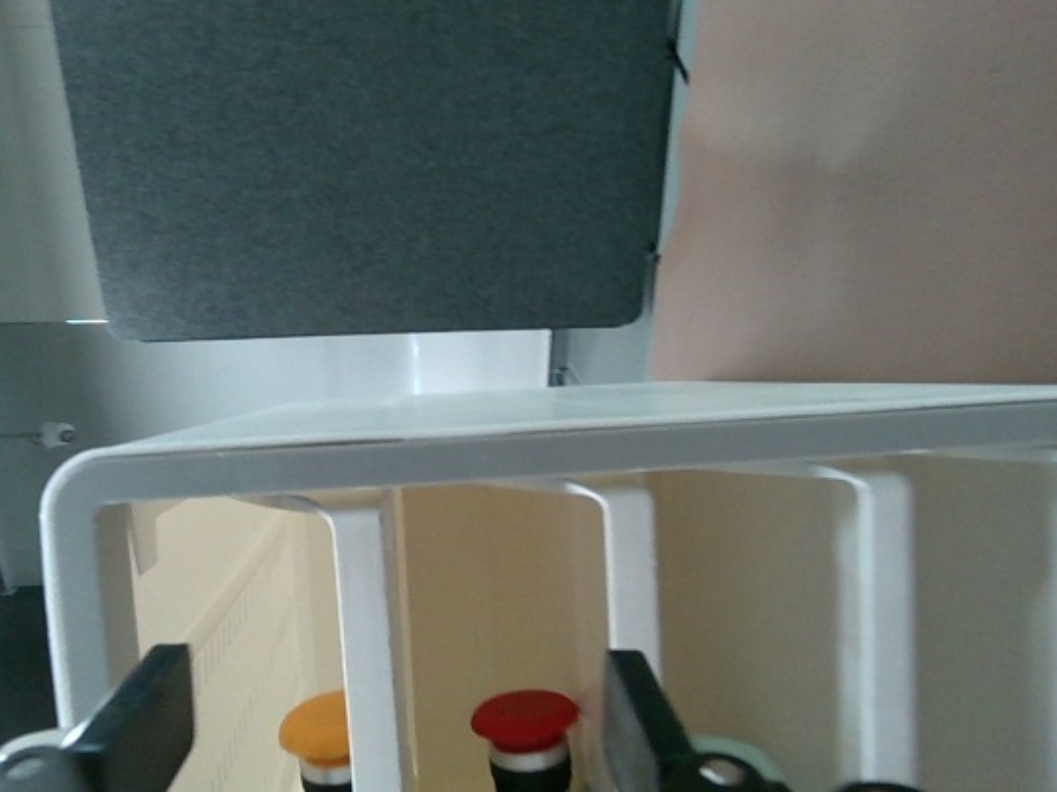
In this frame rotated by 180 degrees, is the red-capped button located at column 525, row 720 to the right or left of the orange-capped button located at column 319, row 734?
left
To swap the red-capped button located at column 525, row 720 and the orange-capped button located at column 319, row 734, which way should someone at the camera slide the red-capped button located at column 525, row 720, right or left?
left
